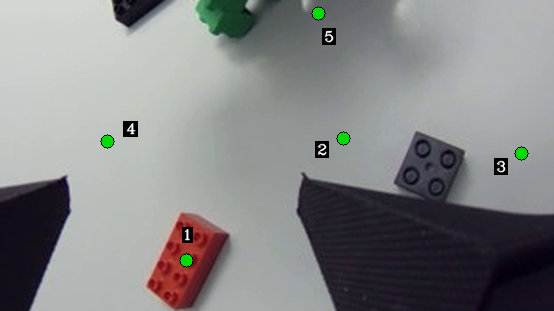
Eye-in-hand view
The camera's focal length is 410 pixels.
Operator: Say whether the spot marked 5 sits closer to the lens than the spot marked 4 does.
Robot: Yes.
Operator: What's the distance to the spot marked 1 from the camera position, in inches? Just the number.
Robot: 10.3
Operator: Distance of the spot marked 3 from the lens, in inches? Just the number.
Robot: 8.1
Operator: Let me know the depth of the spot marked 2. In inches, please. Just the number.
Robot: 10.1
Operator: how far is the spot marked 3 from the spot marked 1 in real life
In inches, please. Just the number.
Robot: 8.6
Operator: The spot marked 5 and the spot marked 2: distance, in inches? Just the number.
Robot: 3.7
